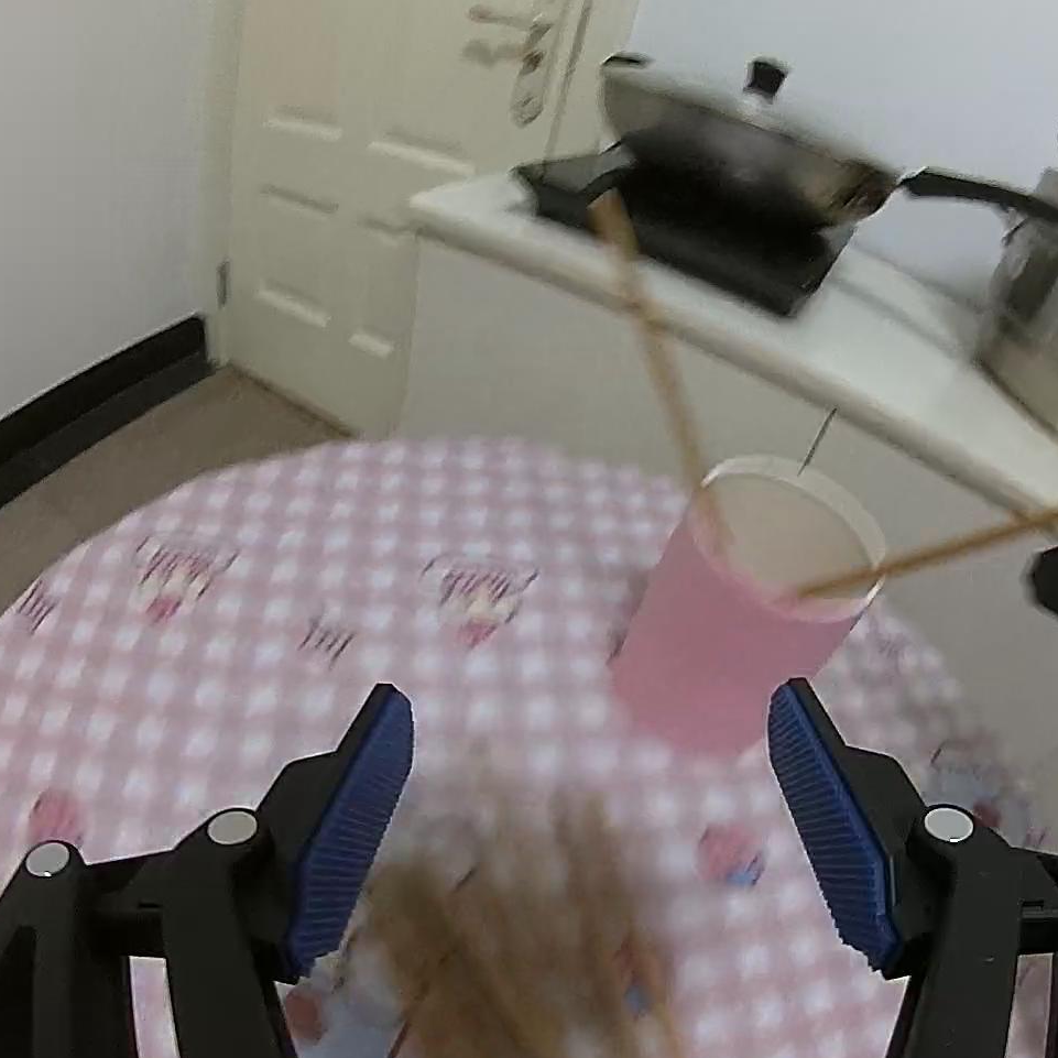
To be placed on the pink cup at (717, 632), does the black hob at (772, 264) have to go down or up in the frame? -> down
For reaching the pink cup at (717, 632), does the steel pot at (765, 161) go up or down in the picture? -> down
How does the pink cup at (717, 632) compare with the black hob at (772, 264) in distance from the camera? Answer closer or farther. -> closer
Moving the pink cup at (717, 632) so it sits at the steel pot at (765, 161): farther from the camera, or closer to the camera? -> farther
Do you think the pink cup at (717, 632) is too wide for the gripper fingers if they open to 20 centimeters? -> Nope.
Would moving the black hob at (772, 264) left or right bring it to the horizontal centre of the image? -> left
